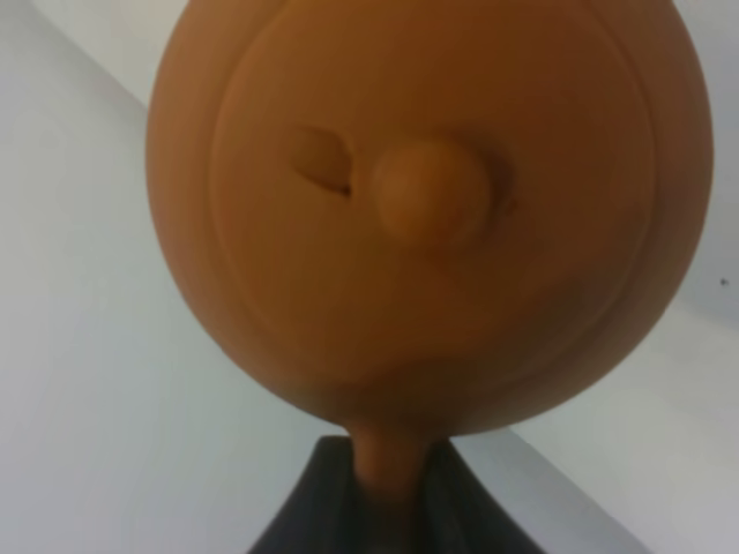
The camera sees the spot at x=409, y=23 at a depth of 8.2cm.
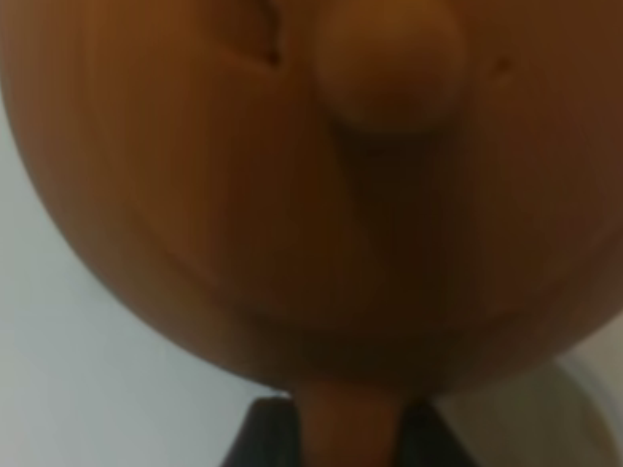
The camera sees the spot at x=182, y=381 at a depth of 29.2cm.
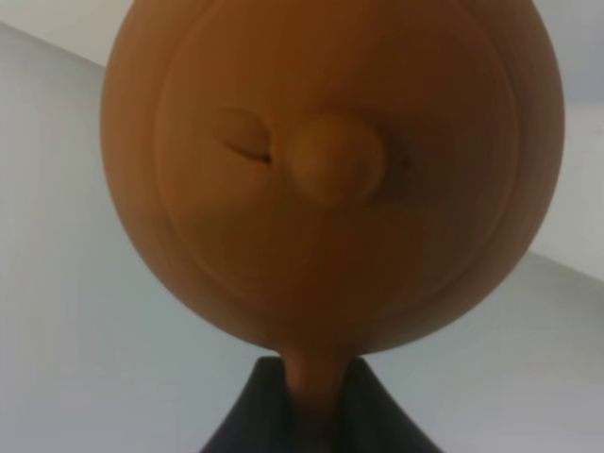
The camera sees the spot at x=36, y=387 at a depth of 27.6cm.
